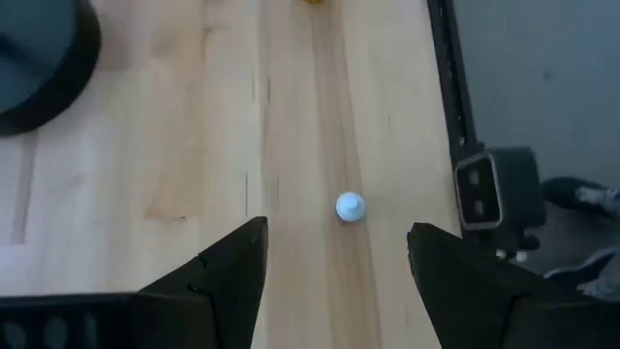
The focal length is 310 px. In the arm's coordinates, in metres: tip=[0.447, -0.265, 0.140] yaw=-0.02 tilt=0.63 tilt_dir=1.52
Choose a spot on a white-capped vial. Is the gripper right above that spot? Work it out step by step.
White-capped vial: at (350, 206)
Spot straight below the gripper: (323, 250)
Gap right in the image ≈ 0.014 m
Gap up in the image ≈ 0.024 m
Image right, in the arm's axes = (cos(yaw), sin(yaw)) = (cos(-0.02), sin(-0.02)) = (1.000, -0.020)
Image up, in the arm's axes = (-sin(yaw), cos(yaw)) = (0.020, 1.000)
Move = gap right × image right + gap up × image up = 0.014 × (1.000, -0.020) + 0.024 × (0.020, 1.000) = (0.014, 0.024) m
New position = tip + move = (0.447, -0.265) + (0.014, 0.024) = (0.461, -0.241) m
Length of the move = √(0.014² + 0.024²) = 0.028 m
Lined up (within 0.02 m)? 0.028 ≥ 0.02, so no
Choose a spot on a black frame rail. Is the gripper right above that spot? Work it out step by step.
Black frame rail: at (448, 79)
Spot straight below the gripper: (323, 250)
Gap right in the image ≈ 0.096 m
Gap up in the image ≈ 0.128 m
Image right, in the arm's axes = (cos(yaw), sin(yaw)) = (cos(-0.02), sin(-0.02)) = (1.000, -0.020)
Image up, in the arm's axes = (-sin(yaw), cos(yaw)) = (0.020, 1.000)
Move = gap right × image right + gap up × image up = 0.096 × (1.000, -0.020) + 0.128 × (0.020, 1.000) = (0.099, 0.126) m
New position = tip + move = (0.447, -0.265) + (0.099, 0.126) = (0.546, -0.139) m
Length of the move = √(0.099² + 0.126²) = 0.160 m
Lined up (within 0.02 m)? 0.160 ≥ 0.02, so no
